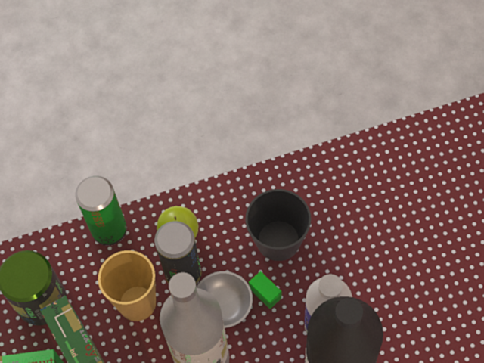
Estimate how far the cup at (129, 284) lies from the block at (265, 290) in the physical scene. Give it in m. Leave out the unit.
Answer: 0.19
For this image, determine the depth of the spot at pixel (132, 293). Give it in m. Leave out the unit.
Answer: 1.44
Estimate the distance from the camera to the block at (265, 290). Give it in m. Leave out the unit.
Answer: 1.40
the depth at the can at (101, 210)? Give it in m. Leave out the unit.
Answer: 1.36
